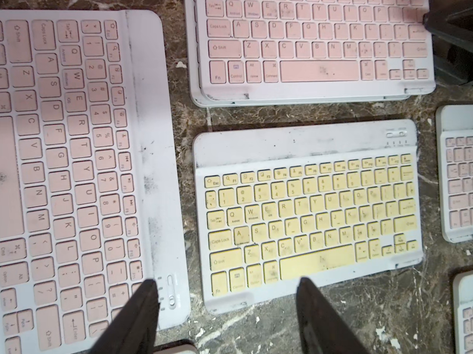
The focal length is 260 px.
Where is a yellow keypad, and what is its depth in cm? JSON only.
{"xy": [311, 217], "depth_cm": 25.7}
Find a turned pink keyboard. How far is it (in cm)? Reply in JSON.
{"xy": [286, 19], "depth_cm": 24.0}
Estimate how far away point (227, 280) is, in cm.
23.5
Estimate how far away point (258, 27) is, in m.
0.233
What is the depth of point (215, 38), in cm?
22.3
